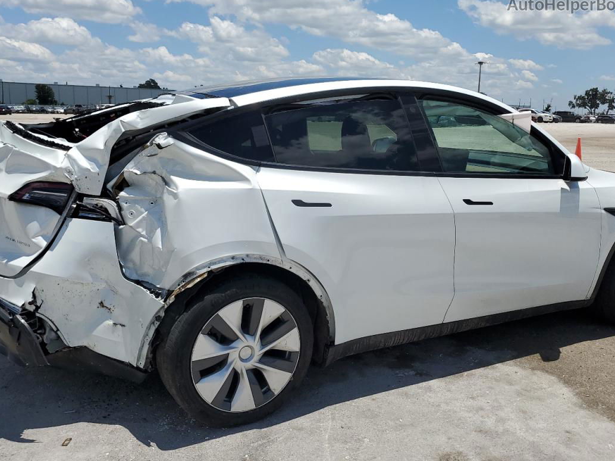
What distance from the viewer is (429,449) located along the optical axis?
9.80 feet

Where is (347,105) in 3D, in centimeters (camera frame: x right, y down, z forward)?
(22, -69, 346)

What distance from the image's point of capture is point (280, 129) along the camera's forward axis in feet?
10.6

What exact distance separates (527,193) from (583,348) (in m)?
1.26

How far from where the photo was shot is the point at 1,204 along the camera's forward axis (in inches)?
129

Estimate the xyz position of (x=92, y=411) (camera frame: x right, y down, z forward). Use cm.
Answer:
(-115, 97, 334)

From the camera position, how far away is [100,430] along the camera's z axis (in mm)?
3147

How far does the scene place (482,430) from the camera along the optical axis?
3.17m

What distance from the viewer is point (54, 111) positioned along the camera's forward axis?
80.4m

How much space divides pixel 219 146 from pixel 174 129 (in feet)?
0.75

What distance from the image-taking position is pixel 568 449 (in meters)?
3.00

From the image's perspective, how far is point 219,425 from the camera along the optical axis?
3142 mm

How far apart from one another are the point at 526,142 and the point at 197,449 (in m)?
2.74

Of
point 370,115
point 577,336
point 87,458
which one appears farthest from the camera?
point 577,336

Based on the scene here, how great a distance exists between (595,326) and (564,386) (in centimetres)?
119

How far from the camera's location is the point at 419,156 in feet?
11.7

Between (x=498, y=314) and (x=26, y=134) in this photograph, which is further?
(x=498, y=314)

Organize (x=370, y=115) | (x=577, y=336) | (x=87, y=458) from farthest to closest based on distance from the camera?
(x=577, y=336), (x=370, y=115), (x=87, y=458)

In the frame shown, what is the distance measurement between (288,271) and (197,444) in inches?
37.6

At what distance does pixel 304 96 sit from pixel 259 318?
1.20 metres

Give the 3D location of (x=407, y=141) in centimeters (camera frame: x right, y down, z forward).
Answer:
(57, -51, 355)

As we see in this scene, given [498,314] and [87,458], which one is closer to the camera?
[87,458]
